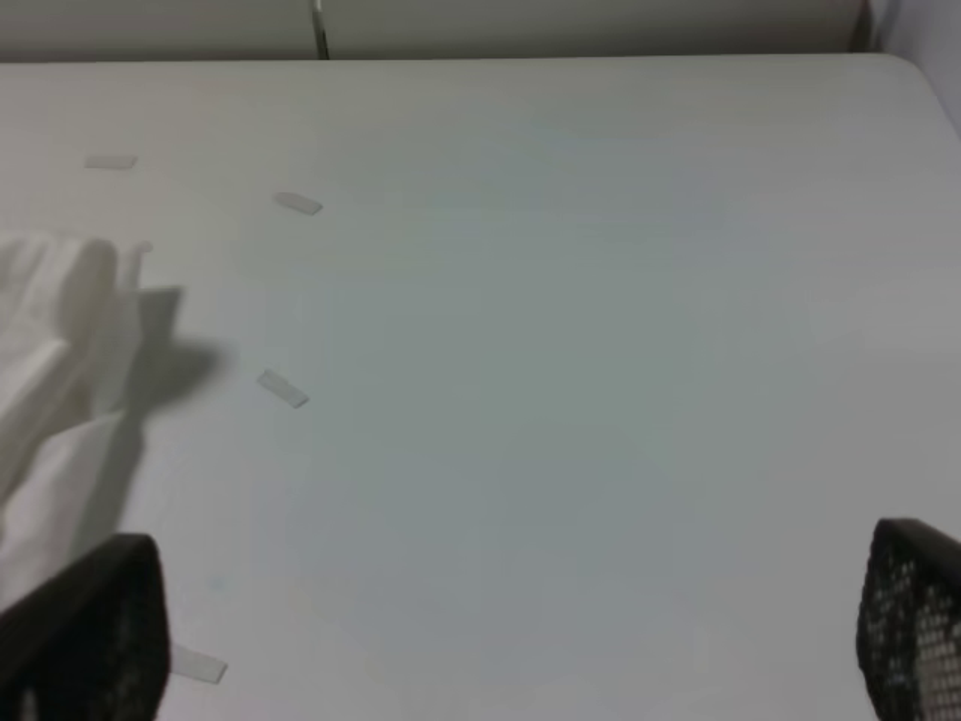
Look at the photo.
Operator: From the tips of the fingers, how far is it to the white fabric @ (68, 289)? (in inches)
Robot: Straight-line range from the fingertips to the white fabric @ (68, 289): 15.7 in.
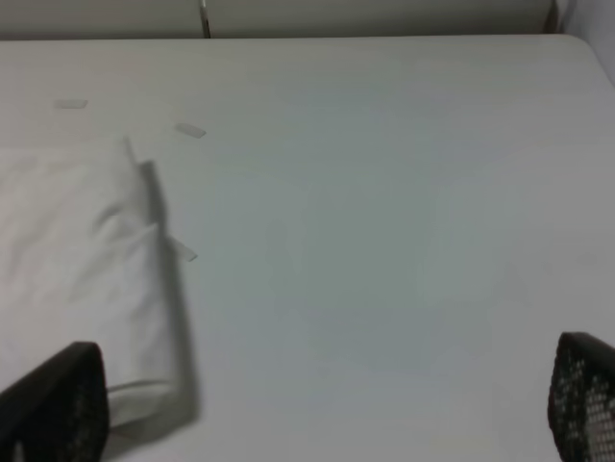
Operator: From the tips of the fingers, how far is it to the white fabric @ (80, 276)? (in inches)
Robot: Straight-line range from the fingertips to the white fabric @ (80, 276): 13.7 in.
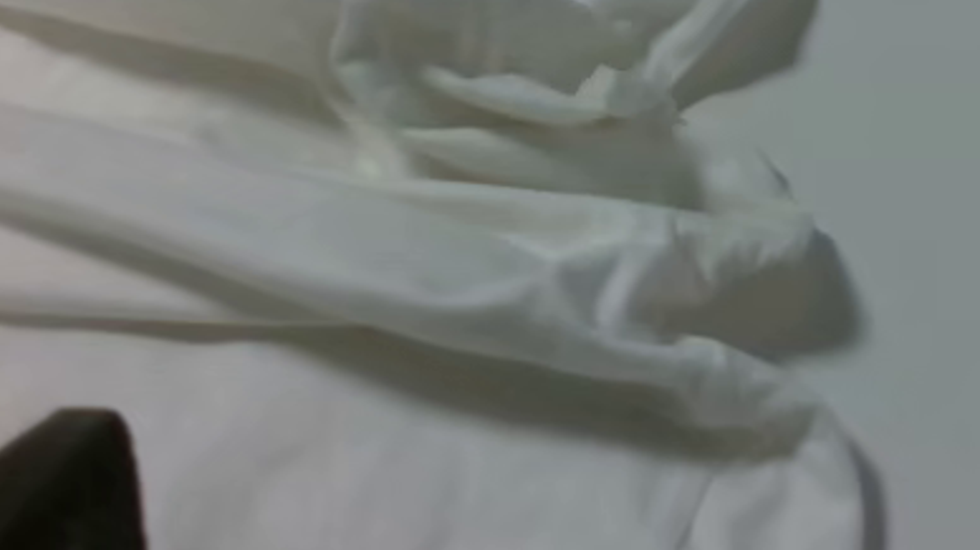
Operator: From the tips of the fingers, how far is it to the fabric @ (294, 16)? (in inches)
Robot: Straight-line range from the fingertips to the fabric @ (294, 16): 13.5 in.
